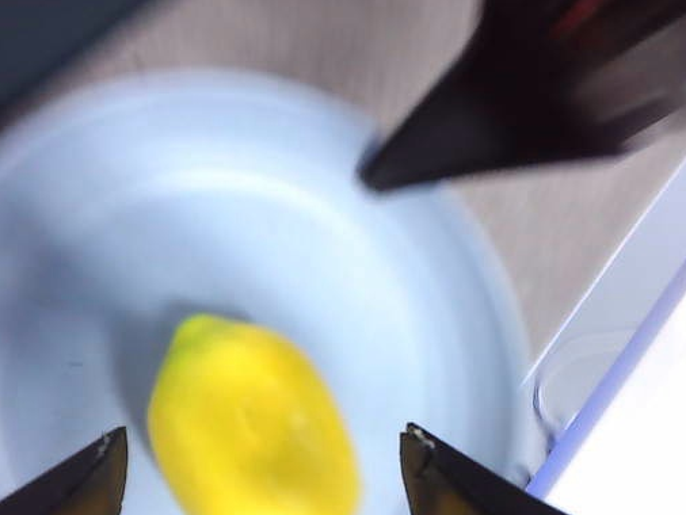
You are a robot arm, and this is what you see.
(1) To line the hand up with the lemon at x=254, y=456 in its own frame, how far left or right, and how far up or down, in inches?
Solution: left by 0.2 in, then down by 1.7 in
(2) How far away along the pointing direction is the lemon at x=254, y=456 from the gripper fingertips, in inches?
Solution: approx. 2.9 in
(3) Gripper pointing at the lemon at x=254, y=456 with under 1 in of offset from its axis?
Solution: nope
